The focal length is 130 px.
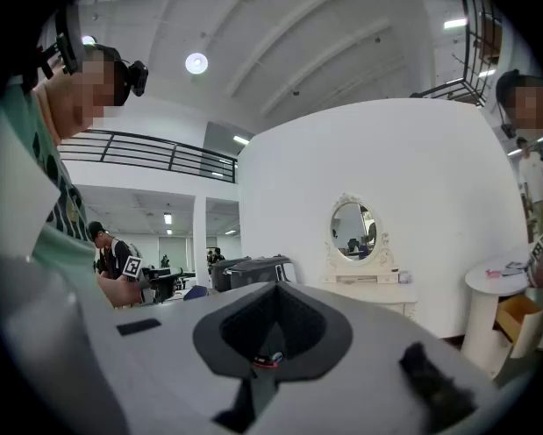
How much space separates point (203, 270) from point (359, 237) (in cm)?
256.3

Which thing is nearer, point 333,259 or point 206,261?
point 333,259

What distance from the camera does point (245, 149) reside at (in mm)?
3108

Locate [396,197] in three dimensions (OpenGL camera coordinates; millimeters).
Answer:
(1067, 171, -865)

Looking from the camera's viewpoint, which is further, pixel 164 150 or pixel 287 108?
pixel 287 108

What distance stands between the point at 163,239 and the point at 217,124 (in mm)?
5610

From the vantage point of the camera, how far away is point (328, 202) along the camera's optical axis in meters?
1.38

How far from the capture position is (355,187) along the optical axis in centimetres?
114.8

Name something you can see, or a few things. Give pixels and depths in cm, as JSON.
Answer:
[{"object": "table", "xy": [367, 292], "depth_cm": 78.1}]

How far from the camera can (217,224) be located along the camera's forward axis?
5.67 meters

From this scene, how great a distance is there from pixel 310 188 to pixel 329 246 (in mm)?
723

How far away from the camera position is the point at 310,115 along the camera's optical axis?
1.64 metres

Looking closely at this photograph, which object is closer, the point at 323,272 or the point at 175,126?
the point at 323,272

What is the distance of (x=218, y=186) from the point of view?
2934 mm

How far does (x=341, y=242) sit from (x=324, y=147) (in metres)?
1.14

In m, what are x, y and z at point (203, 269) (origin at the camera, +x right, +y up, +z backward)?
(-1.304, -0.988, -2.272)

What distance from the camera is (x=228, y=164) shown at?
341.7 cm

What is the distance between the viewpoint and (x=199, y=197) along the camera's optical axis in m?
2.58
